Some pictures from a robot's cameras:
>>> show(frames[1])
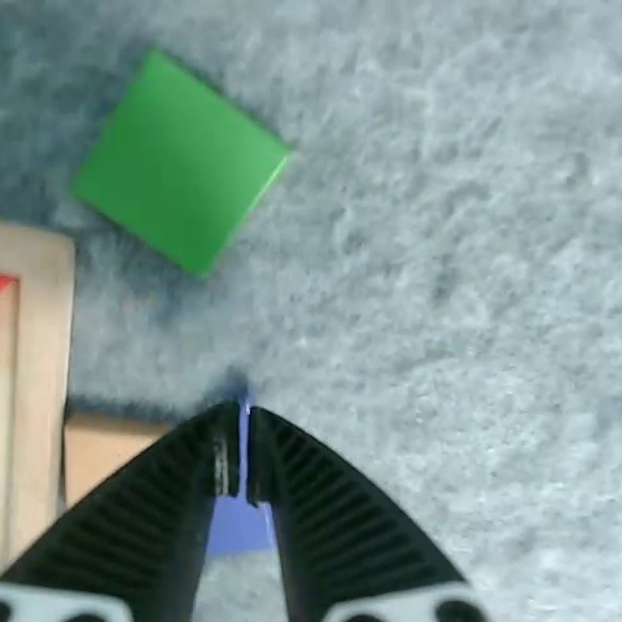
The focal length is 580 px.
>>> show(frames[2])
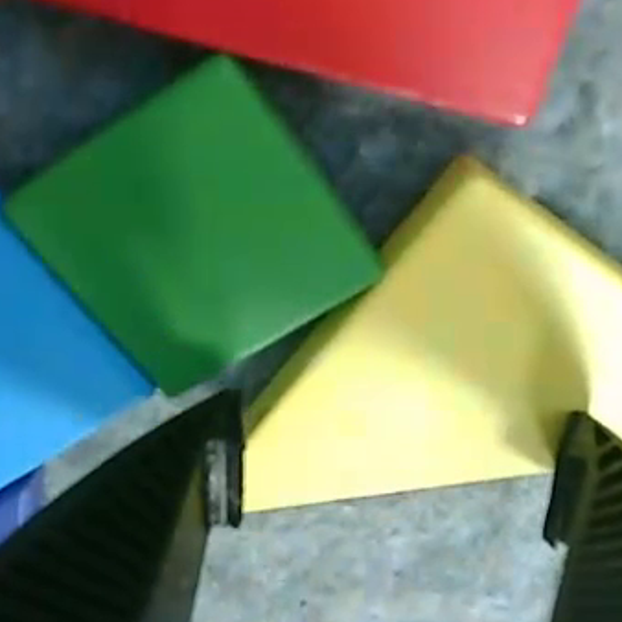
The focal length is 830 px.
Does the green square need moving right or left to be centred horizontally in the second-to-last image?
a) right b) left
a
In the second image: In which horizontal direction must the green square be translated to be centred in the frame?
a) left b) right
b
